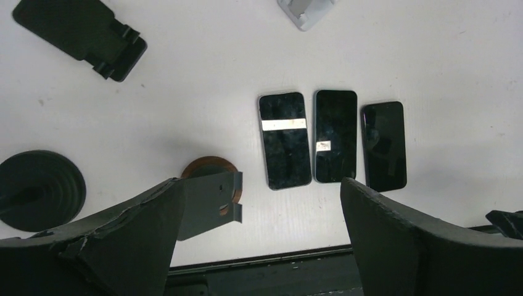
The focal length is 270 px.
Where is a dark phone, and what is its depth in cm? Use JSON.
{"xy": [382, 115], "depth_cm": 43.3}
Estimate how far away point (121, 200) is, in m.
0.389
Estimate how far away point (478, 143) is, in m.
0.473
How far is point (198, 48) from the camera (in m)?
0.387
